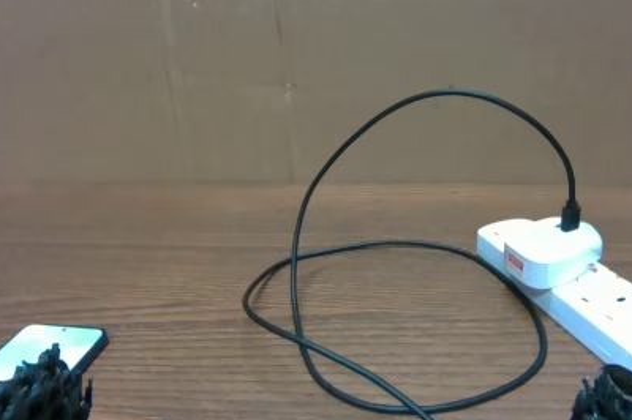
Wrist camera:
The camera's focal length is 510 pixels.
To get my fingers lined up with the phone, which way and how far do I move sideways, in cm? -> left: 19.7 cm
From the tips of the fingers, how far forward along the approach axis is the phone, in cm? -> ~23.2 cm
